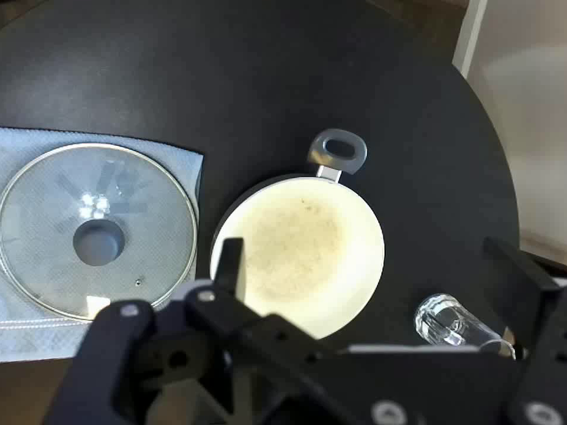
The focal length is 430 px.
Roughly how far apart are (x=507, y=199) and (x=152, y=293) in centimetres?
66.5

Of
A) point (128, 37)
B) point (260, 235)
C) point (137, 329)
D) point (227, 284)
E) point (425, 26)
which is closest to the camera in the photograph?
point (137, 329)

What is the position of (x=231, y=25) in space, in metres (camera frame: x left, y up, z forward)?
(0.073, 0.263, 0.608)

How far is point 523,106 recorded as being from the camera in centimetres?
126.3

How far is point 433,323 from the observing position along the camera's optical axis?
82.3cm

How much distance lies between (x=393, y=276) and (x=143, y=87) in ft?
1.739

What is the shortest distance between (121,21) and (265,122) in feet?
0.767

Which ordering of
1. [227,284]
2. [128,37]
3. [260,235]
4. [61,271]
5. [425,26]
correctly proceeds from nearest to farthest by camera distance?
[227,284] < [128,37] < [61,271] < [260,235] < [425,26]

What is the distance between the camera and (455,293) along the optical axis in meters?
0.849

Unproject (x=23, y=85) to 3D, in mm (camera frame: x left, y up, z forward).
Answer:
(336, 164, 561)

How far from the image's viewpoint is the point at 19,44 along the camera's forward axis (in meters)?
0.549

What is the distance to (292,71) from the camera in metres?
0.648

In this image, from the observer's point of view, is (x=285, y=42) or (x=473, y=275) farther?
(x=473, y=275)

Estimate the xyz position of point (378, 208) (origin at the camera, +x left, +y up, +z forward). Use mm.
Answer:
(-165, 8, 749)

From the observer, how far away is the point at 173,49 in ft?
1.955

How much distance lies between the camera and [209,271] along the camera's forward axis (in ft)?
2.200

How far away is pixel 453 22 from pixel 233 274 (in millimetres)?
1834

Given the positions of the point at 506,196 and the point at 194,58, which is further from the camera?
the point at 506,196

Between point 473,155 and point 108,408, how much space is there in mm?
805

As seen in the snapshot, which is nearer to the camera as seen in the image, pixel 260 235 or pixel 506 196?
pixel 260 235

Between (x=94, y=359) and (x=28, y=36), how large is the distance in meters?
0.596

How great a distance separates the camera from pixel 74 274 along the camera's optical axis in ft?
2.042

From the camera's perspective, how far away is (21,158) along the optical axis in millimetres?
569
